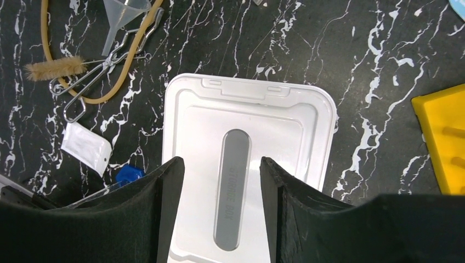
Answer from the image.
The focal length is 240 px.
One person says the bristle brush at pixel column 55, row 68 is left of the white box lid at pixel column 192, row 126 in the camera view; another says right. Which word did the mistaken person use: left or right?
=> Right
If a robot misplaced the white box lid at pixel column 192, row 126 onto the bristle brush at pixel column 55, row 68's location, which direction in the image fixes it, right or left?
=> Right
